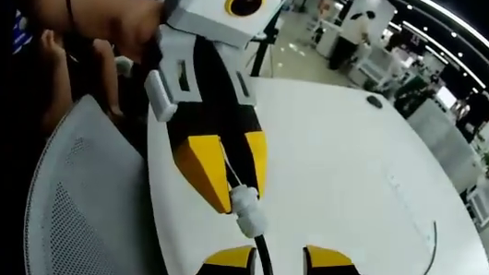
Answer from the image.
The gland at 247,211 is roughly 15mm across.
